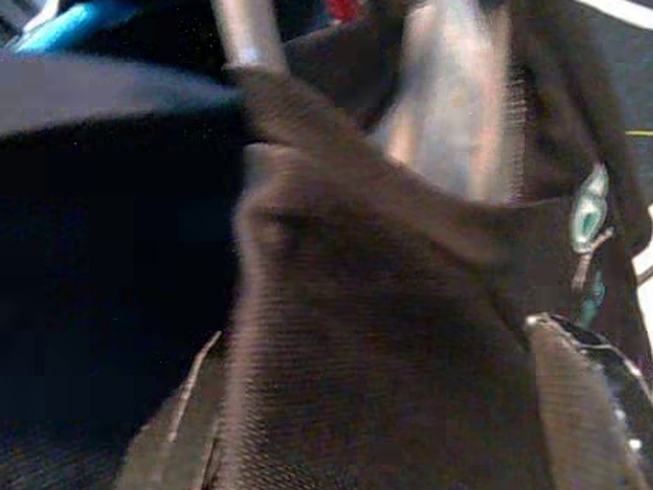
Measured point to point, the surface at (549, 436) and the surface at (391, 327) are 0.033 m apart.
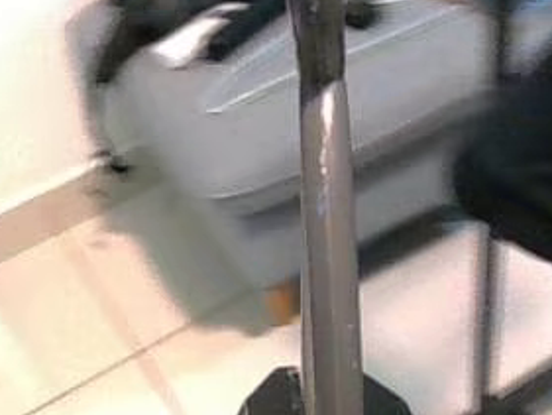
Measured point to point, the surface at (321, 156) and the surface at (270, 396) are 0.031 m apart.
